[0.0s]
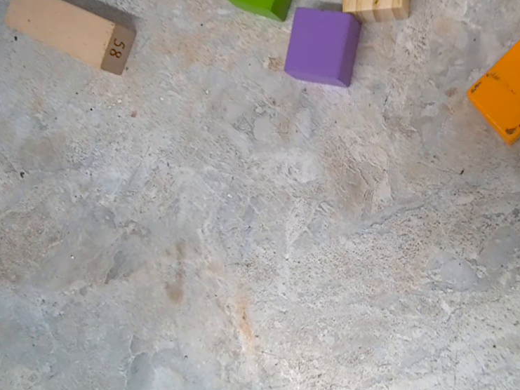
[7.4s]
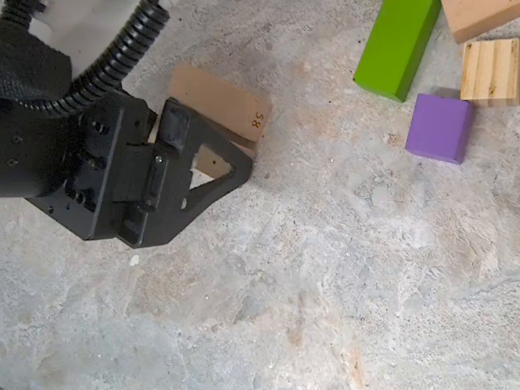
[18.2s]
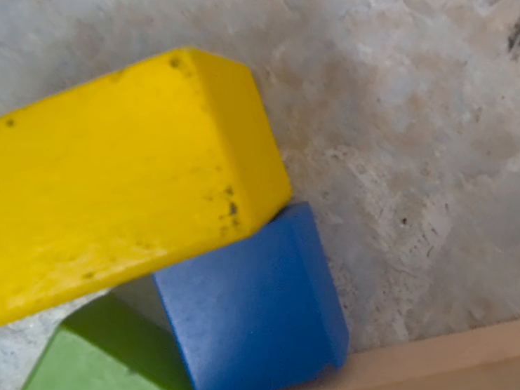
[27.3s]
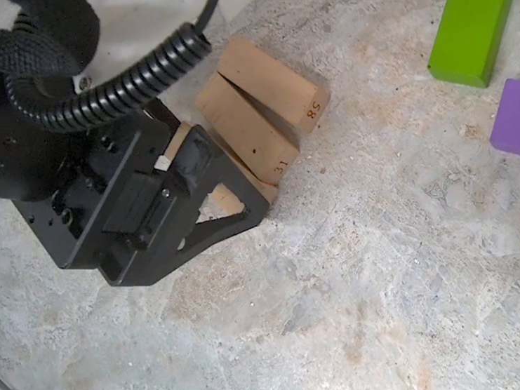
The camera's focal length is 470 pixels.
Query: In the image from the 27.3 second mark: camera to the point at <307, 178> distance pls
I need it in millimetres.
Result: 278
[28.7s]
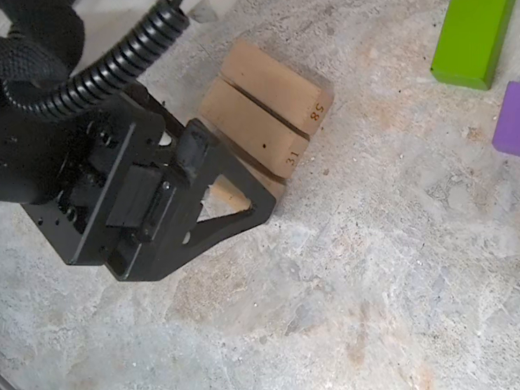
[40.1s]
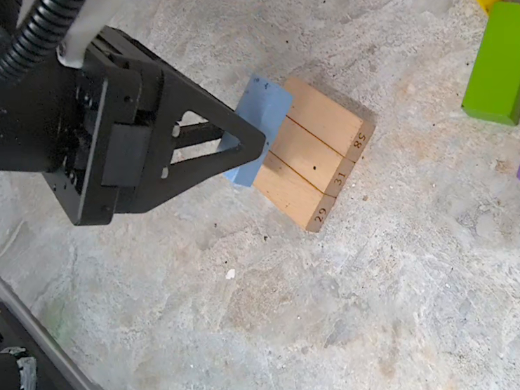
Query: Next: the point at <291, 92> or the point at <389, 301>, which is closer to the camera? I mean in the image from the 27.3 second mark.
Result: point at <389, 301>
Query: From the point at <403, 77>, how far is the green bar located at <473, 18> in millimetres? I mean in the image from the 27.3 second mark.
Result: 49
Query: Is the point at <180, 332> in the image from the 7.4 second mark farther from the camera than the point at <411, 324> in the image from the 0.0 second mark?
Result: Yes.
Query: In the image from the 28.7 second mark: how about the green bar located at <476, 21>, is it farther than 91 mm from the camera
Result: Yes.
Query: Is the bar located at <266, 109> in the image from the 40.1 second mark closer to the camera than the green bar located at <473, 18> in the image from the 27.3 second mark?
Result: No.
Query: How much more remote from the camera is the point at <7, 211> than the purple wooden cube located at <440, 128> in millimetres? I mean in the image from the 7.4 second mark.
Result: 229
